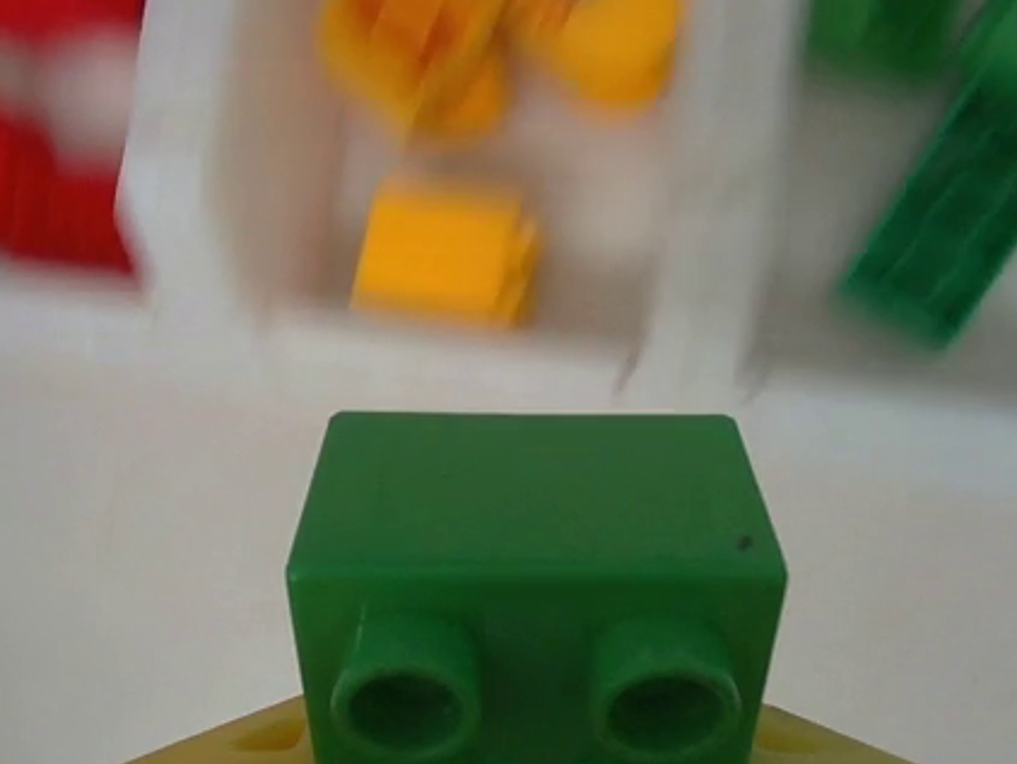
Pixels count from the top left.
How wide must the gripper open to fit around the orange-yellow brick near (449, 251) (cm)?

about 4.4 cm

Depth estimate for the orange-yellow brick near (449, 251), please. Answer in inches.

about 9.5 in

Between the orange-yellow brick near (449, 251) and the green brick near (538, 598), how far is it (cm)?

about 18.5 cm

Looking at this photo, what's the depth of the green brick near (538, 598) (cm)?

about 6.5 cm

